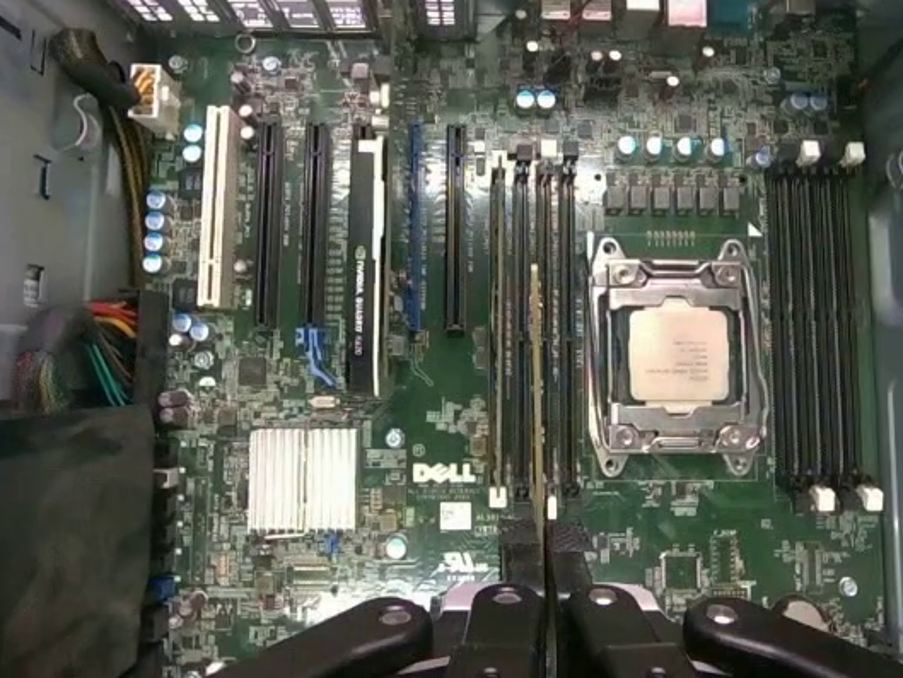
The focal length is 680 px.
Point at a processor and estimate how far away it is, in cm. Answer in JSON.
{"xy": [673, 352], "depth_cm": 28.9}
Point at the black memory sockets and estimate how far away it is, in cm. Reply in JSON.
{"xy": [565, 316], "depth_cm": 29.3}
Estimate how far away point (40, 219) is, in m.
0.234
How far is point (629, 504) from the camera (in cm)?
28.9
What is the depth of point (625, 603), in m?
0.114
